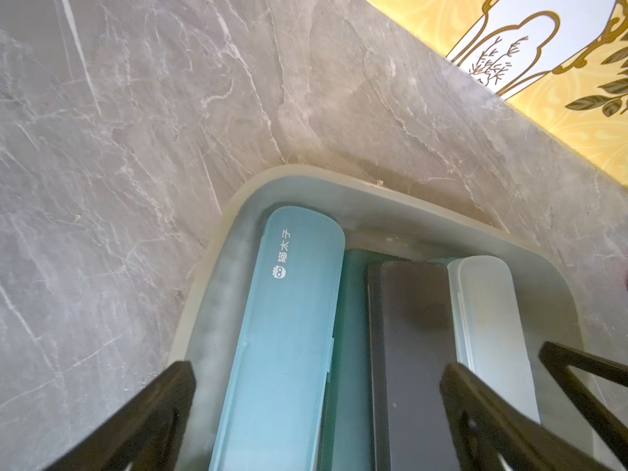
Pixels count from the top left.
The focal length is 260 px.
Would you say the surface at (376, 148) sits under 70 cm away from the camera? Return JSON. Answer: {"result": true}
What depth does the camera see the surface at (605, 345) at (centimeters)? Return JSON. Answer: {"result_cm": 35.8}
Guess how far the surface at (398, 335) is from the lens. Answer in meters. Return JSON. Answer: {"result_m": 0.211}
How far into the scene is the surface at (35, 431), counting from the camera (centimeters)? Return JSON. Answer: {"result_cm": 17.3}
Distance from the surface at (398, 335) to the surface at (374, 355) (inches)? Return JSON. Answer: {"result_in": 0.9}
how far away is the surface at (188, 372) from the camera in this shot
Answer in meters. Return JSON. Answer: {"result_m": 0.098}
